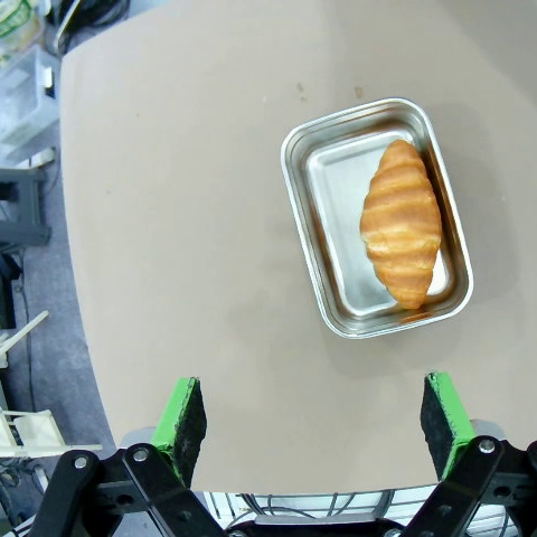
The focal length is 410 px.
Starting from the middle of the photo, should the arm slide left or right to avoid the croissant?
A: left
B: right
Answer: A
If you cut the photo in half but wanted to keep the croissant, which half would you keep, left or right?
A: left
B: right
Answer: B
